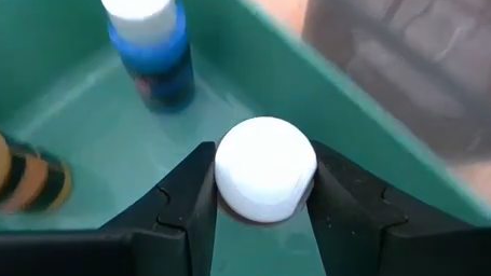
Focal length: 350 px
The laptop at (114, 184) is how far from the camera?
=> I can't see the laptop here.
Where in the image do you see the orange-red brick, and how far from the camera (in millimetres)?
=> I can't spot any orange-red brick.
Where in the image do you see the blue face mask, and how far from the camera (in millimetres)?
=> I can't see the blue face mask here.
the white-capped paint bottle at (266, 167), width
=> The estimated width of the white-capped paint bottle at (266, 167) is 26 mm.
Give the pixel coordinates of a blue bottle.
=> (159, 56)
